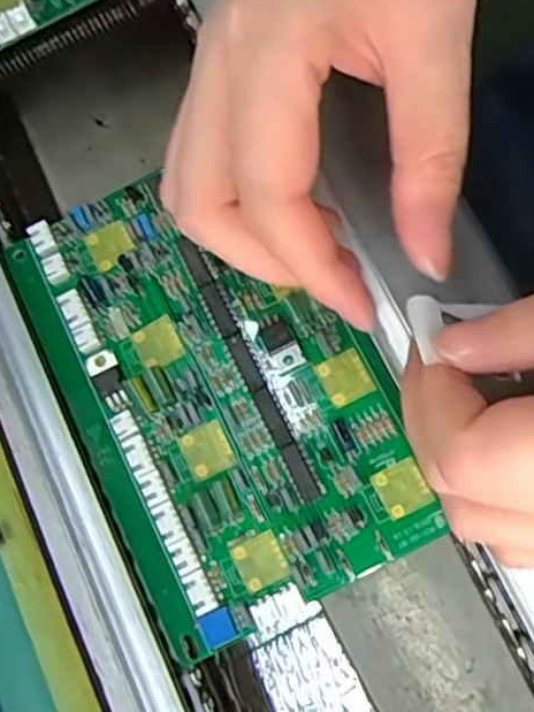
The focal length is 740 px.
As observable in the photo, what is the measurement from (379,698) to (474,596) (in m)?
0.060

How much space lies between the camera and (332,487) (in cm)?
23.3

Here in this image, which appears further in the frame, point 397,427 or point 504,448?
point 397,427

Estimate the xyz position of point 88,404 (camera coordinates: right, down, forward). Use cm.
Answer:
(-5.9, 1.6, 25.0)

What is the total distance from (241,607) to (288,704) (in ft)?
0.366

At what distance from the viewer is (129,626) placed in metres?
0.226

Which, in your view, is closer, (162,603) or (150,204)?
(162,603)

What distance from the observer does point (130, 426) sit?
24.2 centimetres

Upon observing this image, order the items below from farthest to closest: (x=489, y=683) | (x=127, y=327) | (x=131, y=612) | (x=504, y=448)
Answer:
(x=489, y=683) → (x=127, y=327) → (x=131, y=612) → (x=504, y=448)

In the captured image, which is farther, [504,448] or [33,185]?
[33,185]

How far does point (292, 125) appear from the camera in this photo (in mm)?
167

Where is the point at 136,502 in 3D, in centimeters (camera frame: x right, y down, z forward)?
(-4.2, 4.7, 23.9)

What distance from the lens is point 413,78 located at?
17.7 cm

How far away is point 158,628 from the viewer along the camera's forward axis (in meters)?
0.236

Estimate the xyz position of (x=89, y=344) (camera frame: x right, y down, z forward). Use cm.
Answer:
(-5.9, -0.4, 25.2)

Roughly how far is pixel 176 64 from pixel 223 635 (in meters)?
0.290

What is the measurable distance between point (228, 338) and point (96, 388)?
0.047m

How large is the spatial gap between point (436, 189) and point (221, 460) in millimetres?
112

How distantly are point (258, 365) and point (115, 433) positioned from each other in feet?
0.167

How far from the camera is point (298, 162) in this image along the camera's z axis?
169 mm

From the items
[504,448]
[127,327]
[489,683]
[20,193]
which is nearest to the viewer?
[504,448]

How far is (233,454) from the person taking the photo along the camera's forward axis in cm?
24.0

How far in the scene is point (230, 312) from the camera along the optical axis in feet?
0.820
